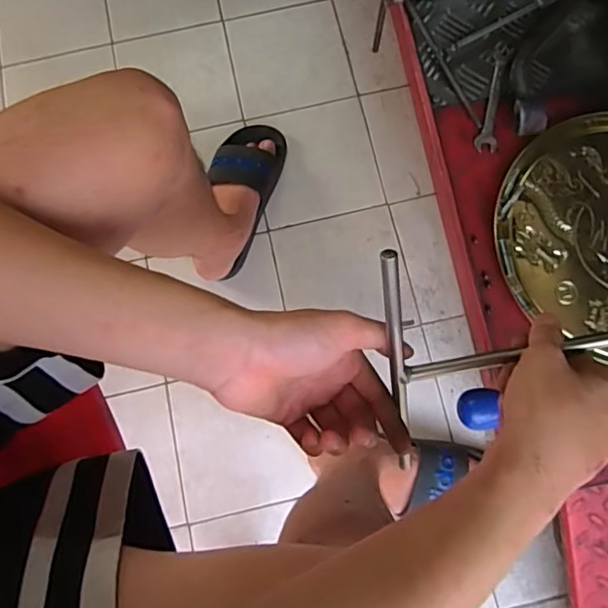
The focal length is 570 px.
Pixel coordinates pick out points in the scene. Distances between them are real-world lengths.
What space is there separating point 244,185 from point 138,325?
562 mm

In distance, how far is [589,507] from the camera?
27.09 inches

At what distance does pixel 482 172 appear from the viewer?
1.882 feet

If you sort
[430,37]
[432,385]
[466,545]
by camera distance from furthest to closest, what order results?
[432,385]
[430,37]
[466,545]

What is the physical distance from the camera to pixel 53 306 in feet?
1.047

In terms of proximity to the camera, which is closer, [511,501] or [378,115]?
[511,501]

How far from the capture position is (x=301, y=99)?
93.8 cm

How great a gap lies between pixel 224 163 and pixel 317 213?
0.169 metres

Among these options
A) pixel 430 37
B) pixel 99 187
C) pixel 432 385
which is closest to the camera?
pixel 99 187

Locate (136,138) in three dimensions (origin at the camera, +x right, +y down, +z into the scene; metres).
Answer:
(-0.113, -0.112, 0.372)

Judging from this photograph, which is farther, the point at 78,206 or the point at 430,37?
the point at 430,37

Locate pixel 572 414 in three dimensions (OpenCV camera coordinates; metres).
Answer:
(0.140, 0.056, 0.301)

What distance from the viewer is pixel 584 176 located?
0.565 m

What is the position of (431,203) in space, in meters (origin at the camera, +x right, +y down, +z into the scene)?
(0.207, -0.164, 0.898)

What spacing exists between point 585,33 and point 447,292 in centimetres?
41.6

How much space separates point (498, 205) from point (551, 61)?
0.176 m

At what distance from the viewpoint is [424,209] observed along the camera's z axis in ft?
2.958

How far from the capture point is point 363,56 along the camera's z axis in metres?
0.927

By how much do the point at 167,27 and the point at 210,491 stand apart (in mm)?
777

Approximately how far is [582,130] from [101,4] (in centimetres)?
85.0

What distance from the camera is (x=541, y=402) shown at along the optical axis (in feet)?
0.994

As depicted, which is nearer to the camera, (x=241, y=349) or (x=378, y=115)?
(x=241, y=349)

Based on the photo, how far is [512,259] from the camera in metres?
0.555
